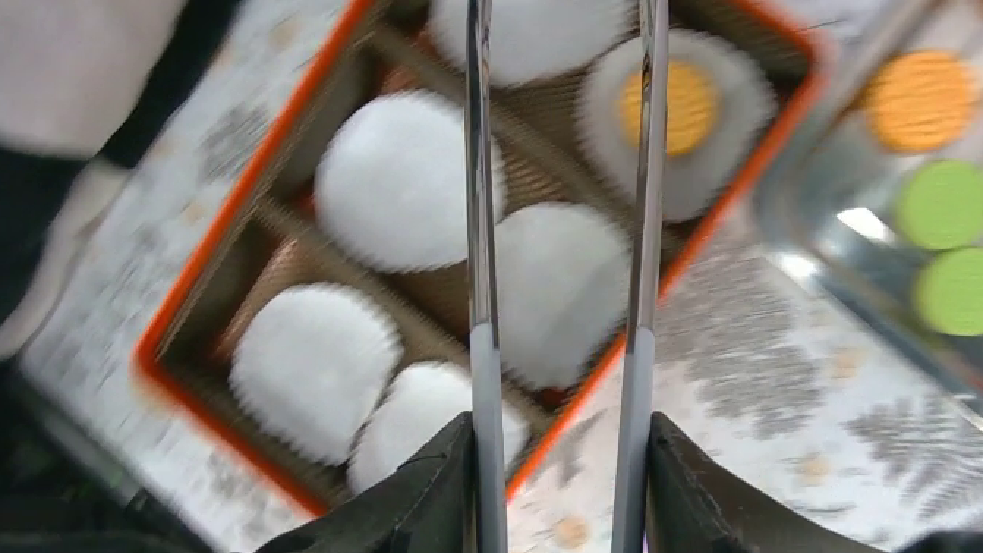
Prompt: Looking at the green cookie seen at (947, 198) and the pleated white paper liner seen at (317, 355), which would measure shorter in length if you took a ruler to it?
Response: The green cookie.

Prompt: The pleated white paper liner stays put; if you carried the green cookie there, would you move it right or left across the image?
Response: Left.

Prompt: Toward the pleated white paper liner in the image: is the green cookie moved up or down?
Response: Down.

